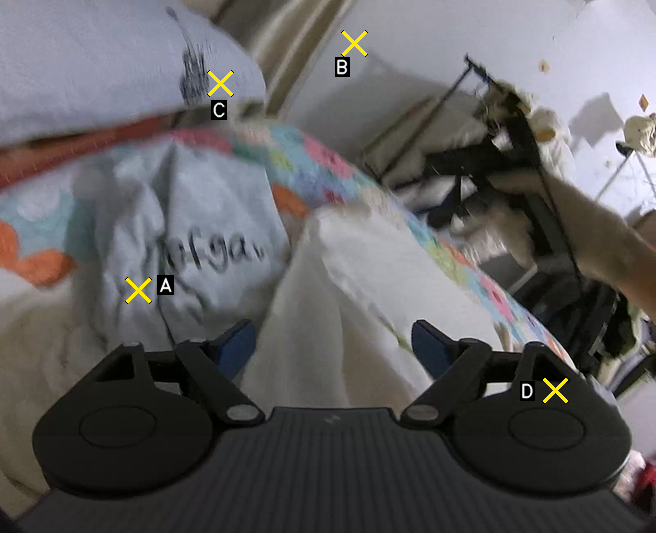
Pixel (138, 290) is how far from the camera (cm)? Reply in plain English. That's 15.6 centimeters.
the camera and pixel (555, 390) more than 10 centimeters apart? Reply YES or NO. NO
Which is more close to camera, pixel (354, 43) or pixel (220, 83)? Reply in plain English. Pixel (220, 83) is closest.
